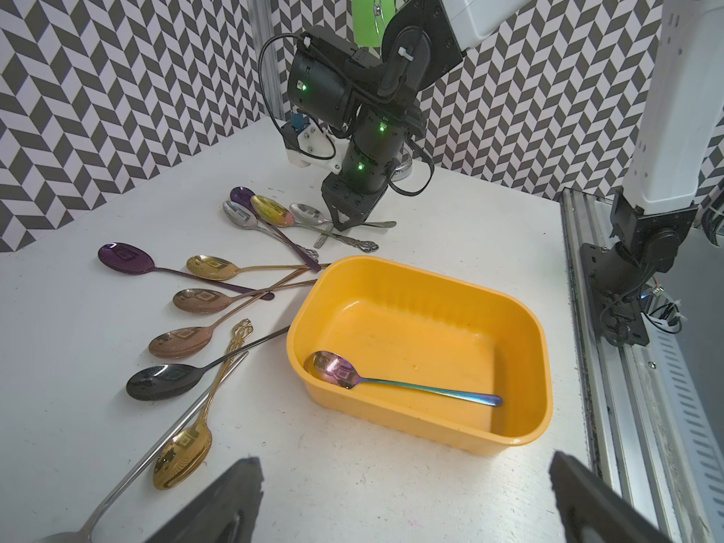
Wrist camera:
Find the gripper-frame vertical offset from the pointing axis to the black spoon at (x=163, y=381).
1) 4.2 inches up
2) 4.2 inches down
2) 4.2 inches down
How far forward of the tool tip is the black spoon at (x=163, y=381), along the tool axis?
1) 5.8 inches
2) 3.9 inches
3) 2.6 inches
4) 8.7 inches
1) 5.8 inches
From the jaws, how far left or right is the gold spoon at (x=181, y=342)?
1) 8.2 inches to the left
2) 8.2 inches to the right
1) 8.2 inches to the left
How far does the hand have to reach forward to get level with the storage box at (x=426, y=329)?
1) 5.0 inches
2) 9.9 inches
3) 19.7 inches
2) 9.9 inches
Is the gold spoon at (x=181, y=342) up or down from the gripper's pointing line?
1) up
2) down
2) down
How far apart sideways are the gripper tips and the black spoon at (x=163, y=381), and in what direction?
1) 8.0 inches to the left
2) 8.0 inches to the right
1) 8.0 inches to the left
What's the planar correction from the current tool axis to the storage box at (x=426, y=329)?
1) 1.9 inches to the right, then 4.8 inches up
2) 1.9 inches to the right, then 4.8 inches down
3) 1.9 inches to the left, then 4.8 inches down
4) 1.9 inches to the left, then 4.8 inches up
2) 1.9 inches to the right, then 4.8 inches down
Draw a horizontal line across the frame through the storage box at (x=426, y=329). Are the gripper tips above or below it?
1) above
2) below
2) below
